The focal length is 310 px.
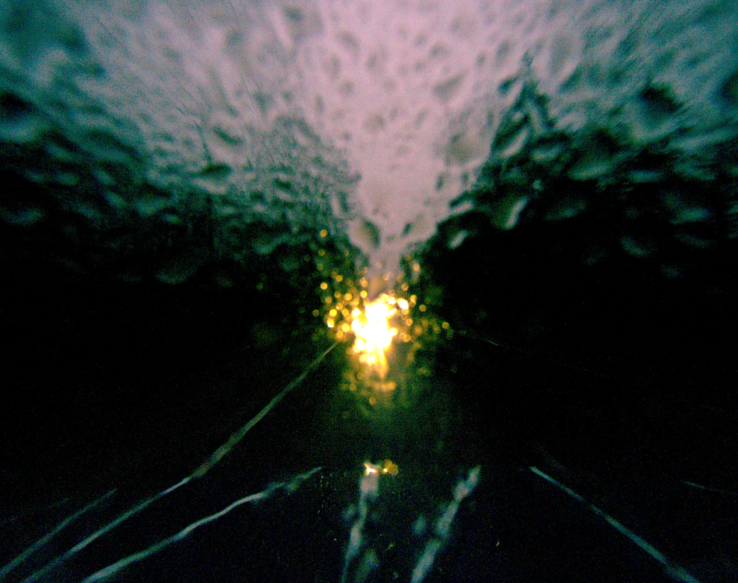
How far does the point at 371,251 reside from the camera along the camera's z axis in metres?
72.8

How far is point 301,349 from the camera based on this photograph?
13308mm

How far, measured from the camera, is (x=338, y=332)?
21.6m

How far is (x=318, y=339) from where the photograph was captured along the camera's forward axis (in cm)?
1698

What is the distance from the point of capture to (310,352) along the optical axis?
12.1m

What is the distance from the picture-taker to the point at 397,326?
79.2 feet

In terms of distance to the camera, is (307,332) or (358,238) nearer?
(307,332)

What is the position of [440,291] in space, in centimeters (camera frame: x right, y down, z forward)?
(1434, -7, 6246)

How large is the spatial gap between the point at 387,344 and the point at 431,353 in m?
2.99

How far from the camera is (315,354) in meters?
11.4

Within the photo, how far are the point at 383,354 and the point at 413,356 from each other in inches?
45.1

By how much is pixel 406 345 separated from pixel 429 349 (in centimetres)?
161

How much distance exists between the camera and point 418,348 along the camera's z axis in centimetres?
1191

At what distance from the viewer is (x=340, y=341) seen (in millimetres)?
15145

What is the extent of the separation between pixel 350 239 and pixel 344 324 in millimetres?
14278

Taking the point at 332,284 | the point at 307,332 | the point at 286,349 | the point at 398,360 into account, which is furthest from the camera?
the point at 332,284

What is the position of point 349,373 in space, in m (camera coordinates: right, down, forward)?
(-0.50, 2.08, 7.82)

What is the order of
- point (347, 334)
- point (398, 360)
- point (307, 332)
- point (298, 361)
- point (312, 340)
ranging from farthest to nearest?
point (307, 332), point (347, 334), point (312, 340), point (298, 361), point (398, 360)

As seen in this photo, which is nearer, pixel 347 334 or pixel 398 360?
pixel 398 360

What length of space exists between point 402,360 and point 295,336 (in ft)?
38.8

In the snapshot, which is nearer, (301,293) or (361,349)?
(361,349)

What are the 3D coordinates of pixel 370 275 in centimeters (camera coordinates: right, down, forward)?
(45, -379, 7652)

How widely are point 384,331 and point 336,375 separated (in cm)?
1271
